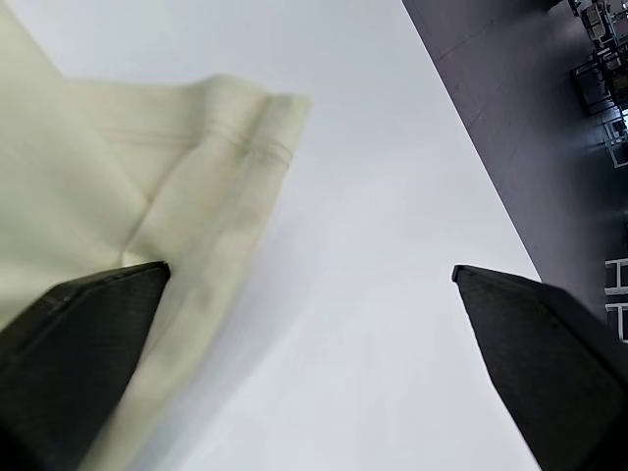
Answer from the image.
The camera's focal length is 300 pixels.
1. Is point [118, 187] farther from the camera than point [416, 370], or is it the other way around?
point [416, 370]
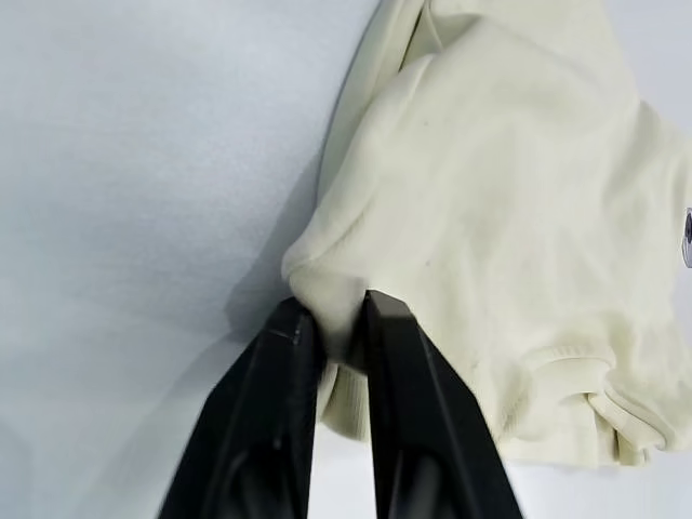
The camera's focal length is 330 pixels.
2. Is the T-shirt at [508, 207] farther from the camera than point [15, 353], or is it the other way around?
T-shirt at [508, 207]
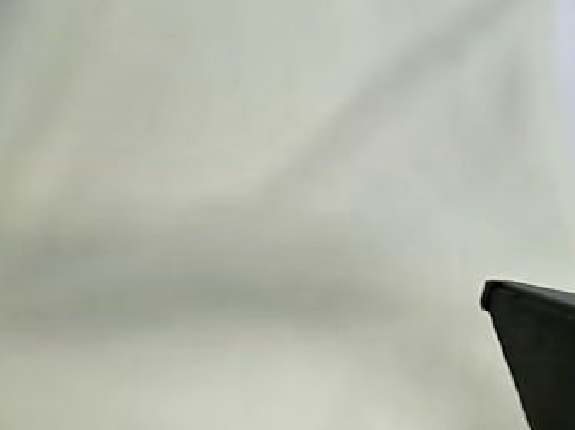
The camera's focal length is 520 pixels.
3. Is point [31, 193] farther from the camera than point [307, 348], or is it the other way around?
point [307, 348]
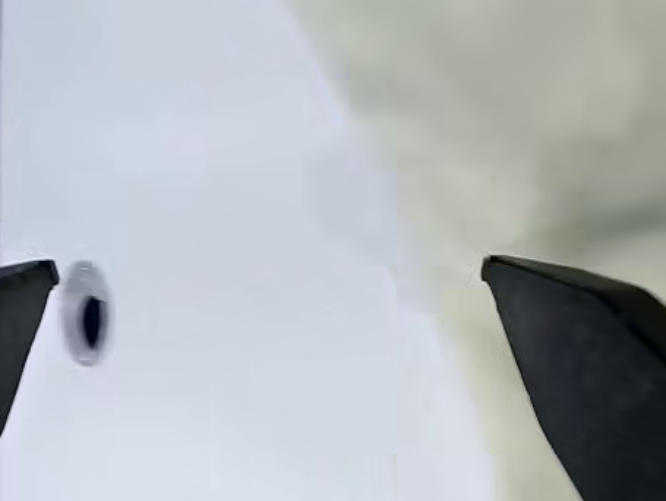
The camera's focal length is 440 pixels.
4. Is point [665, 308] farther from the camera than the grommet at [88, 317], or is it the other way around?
grommet at [88, 317]
